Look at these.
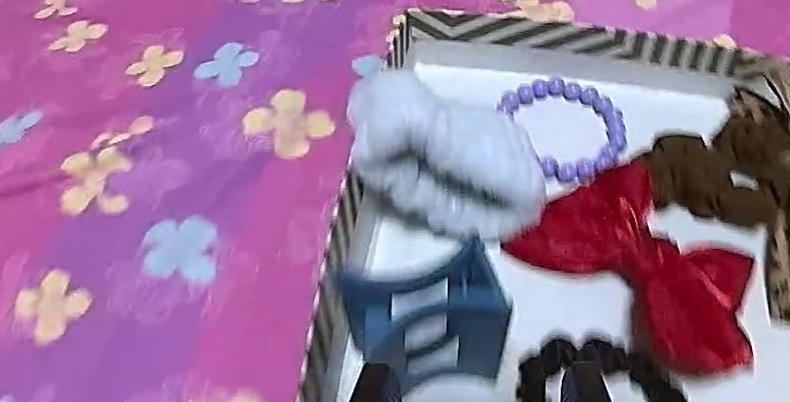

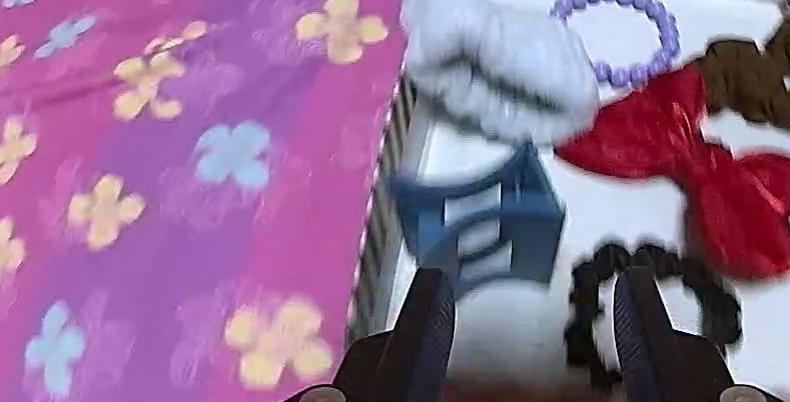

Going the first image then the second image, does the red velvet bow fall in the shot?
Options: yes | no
no
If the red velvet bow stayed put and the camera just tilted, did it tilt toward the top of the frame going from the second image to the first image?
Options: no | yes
yes
